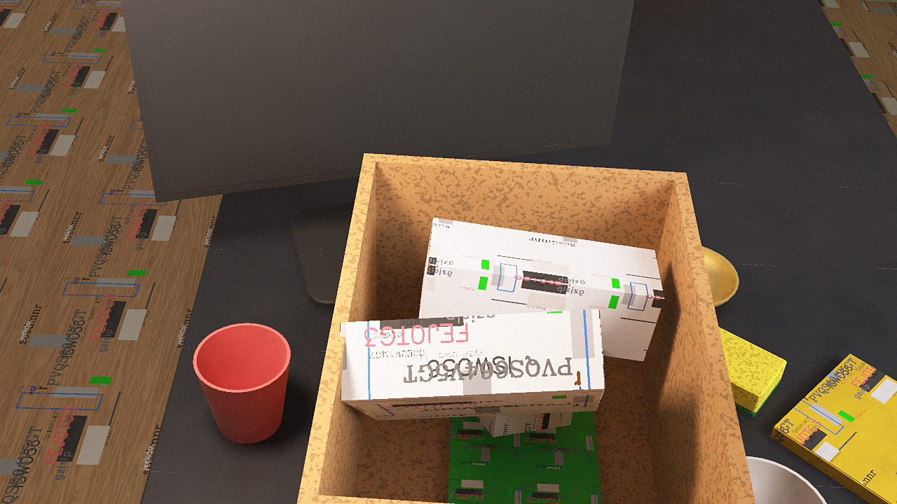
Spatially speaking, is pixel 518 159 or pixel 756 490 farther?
pixel 518 159

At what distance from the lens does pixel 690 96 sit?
1.503 meters

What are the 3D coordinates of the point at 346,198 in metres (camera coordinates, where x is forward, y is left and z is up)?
(1.289, 0.125, 0.066)

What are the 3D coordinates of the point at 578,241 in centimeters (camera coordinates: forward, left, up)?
(94.5, -11.7, 0.9)

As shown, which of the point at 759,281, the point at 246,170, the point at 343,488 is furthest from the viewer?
the point at 759,281

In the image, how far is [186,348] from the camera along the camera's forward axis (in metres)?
1.085

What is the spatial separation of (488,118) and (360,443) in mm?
374

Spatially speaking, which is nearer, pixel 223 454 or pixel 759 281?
pixel 223 454

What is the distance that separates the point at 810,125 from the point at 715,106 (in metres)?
0.130

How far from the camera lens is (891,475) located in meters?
0.977

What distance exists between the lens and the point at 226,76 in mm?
1017

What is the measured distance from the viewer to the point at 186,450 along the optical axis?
0.985 metres

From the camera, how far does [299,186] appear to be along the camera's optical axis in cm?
130.4

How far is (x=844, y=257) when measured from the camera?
124.1 cm

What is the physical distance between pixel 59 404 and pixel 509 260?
1282mm

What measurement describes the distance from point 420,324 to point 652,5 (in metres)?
1.084

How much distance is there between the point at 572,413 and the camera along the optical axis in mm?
1018
